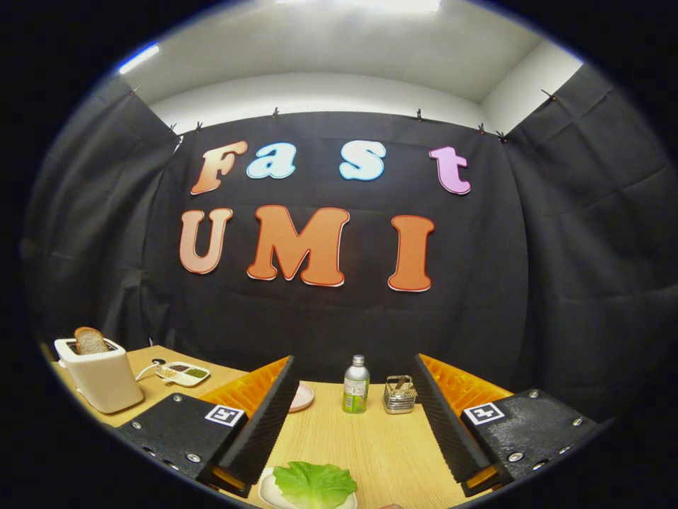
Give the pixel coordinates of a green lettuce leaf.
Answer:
(314, 483)

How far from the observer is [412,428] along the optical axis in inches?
13.87

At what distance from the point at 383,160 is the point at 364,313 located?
728 millimetres

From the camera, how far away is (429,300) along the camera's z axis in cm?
77.7

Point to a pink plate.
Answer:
(303, 397)

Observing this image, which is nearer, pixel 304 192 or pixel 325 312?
pixel 325 312

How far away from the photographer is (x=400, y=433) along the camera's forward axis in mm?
338

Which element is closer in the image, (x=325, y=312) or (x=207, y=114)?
(x=325, y=312)

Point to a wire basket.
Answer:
(400,396)

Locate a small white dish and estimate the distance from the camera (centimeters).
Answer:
[185, 372], 51.5 centimeters

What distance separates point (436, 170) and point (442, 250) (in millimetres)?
423

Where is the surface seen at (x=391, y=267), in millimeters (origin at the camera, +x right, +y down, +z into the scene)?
(187, 53, 812)

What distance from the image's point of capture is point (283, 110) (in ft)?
3.645

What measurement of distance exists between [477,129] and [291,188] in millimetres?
1113

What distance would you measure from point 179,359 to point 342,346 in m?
0.643

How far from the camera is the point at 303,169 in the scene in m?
0.934

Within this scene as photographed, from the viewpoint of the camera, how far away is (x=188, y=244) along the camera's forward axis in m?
0.918

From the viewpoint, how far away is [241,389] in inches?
3.52

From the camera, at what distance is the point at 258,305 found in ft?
2.714

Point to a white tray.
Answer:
[268,489]

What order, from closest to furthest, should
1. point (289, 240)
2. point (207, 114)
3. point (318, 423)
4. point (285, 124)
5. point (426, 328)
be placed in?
point (318, 423)
point (426, 328)
point (289, 240)
point (285, 124)
point (207, 114)

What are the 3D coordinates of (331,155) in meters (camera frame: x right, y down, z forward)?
(-0.040, -0.505, 0.944)

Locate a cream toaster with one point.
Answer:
(100, 377)
